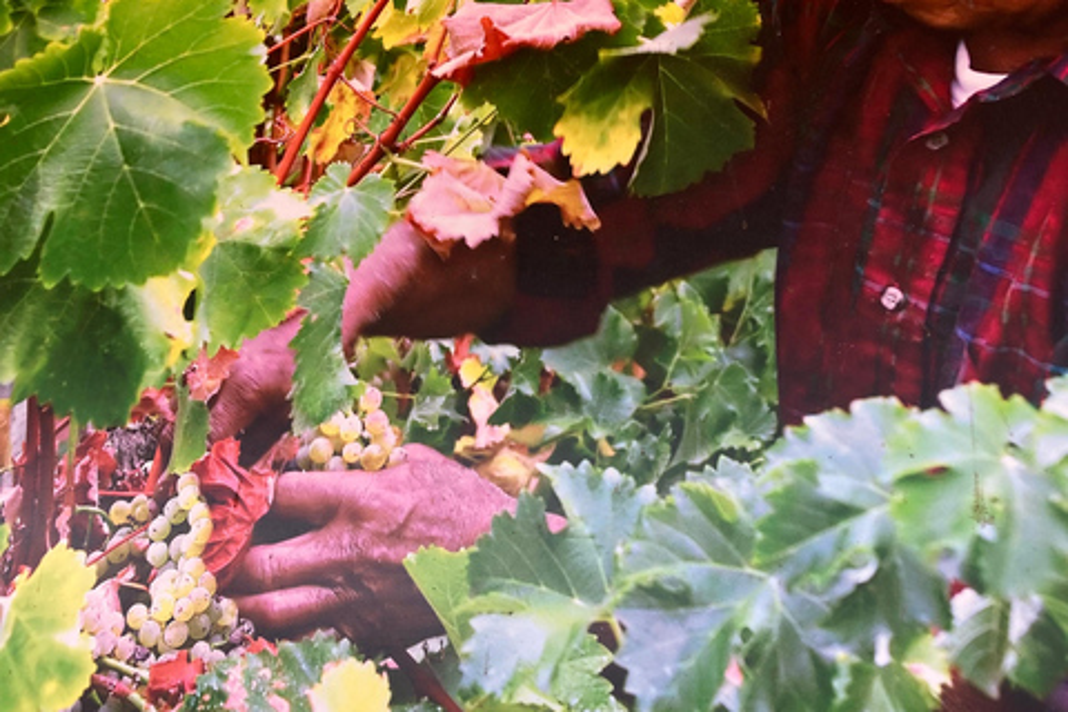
1. Distance of the grape leaf at column 535, row 599 from the lens in cm?
74.2cm
2. Depth to the grape bunch at column 159, row 581, please. Measure in cm.
89.9cm
3. Looking at this photo, what's the depth of pixel column 995, row 564 in cm?
61.4cm
4. So how far away from us is the red-tinged leaf at column 488, row 199 in this picture in cm?
81.5cm
